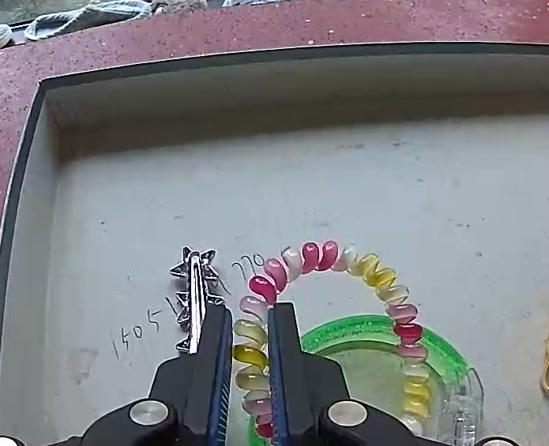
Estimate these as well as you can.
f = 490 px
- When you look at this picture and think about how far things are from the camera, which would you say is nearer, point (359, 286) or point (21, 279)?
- point (21, 279)
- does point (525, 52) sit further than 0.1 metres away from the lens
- yep
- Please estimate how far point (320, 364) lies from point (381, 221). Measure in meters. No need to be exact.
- 0.10 metres
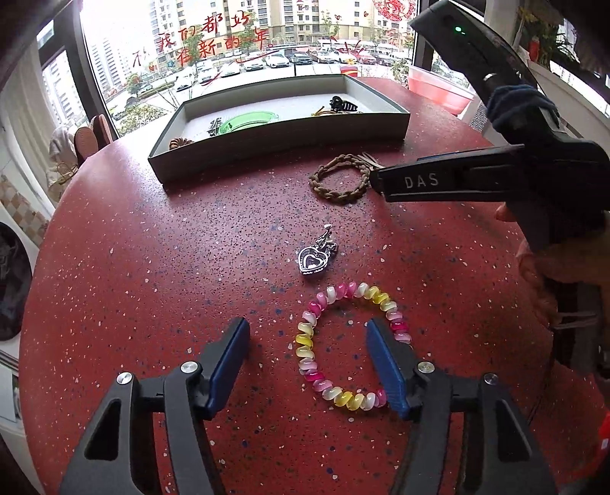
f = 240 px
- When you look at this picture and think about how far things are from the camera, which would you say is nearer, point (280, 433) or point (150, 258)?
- point (280, 433)
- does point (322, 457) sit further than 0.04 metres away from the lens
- yep
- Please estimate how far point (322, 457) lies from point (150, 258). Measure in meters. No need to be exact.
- 0.18 metres
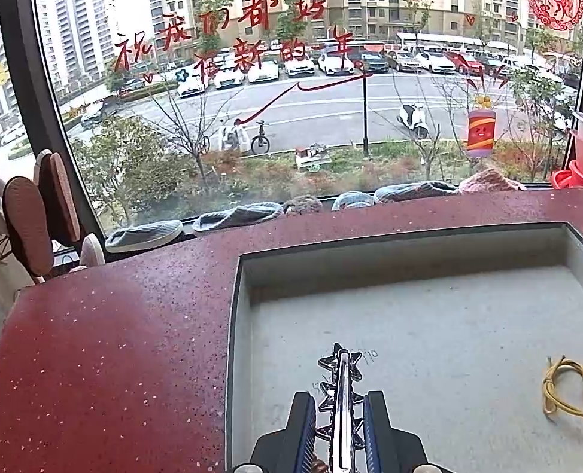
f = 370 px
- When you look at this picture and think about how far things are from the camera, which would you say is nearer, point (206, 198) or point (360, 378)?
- point (360, 378)
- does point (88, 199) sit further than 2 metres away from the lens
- nope
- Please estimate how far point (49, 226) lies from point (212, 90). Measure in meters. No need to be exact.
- 0.55 metres
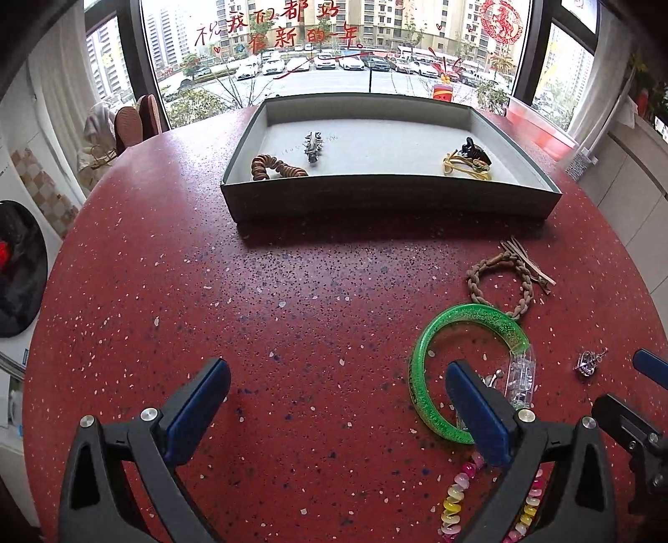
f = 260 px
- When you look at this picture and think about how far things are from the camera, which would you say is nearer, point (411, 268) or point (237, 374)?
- point (237, 374)
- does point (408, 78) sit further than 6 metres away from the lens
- nope
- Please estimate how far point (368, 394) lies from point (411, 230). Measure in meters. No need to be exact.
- 0.12 metres
